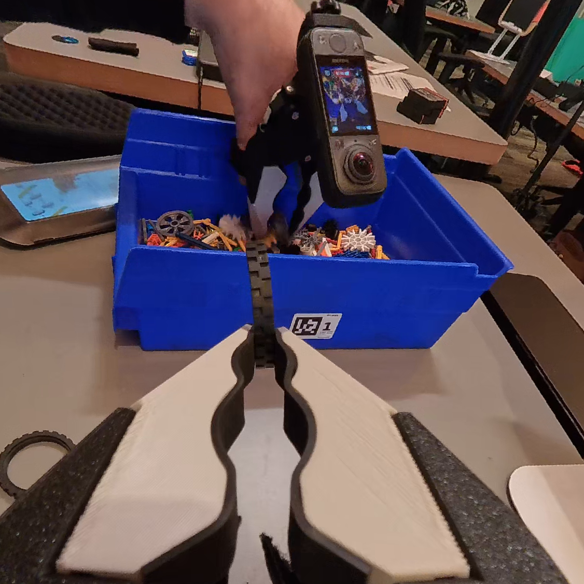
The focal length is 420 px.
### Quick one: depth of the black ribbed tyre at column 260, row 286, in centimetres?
13.8

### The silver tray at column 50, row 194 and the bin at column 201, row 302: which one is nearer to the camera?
bin

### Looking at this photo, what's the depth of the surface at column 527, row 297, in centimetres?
52.3

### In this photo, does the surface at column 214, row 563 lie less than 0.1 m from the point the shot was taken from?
yes

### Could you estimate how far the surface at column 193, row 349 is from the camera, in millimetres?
329

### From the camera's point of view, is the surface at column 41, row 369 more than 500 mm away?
no

